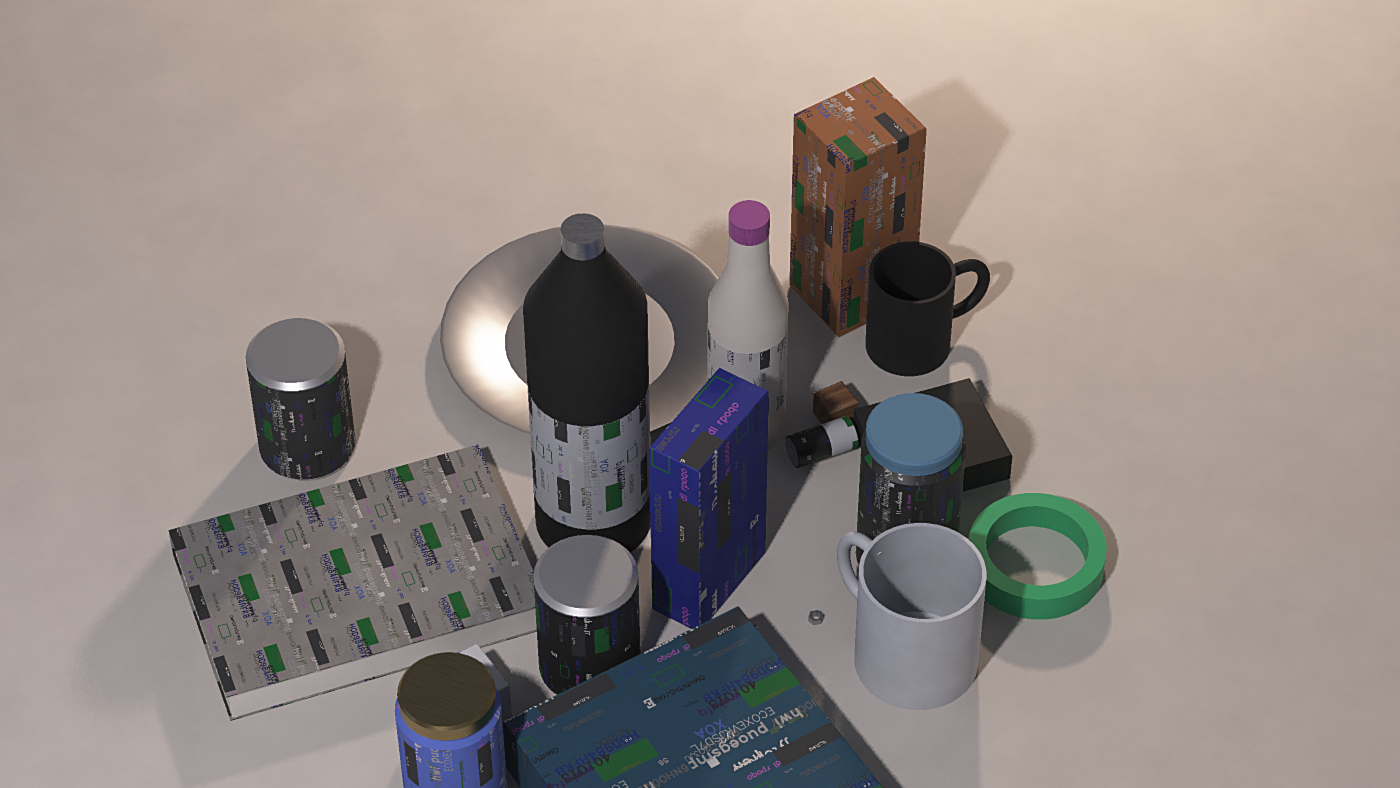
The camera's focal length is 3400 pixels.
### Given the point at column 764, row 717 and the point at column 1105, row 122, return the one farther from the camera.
The point at column 1105, row 122.

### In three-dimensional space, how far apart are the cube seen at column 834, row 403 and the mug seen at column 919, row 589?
0.20 m.

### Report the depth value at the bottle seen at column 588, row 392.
2.40 m.

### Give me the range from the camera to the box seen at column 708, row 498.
2.40 m.

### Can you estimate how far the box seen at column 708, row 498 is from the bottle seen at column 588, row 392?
0.11 m.

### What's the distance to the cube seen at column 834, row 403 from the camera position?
2.62 m.

